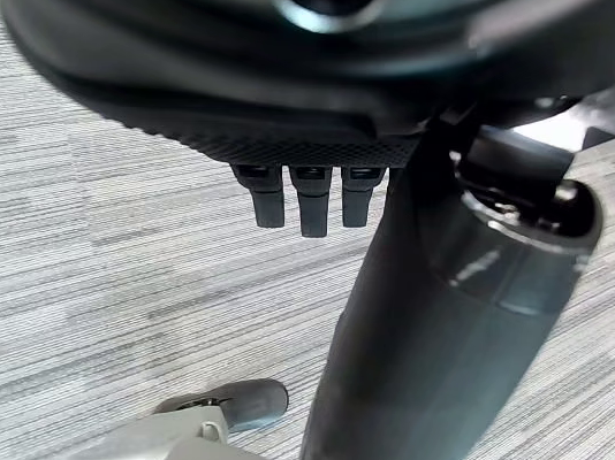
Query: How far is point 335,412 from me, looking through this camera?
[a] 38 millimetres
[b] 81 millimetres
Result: [b]
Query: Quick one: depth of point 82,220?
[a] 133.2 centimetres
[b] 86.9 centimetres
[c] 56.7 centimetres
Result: [c]
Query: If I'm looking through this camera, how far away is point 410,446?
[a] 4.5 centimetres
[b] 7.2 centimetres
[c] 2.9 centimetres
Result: [b]
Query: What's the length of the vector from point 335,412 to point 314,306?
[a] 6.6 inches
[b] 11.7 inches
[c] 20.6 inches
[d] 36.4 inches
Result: [c]
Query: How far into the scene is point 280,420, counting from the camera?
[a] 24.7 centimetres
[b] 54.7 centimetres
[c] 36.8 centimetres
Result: [b]
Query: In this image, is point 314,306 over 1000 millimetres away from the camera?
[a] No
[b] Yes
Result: [a]
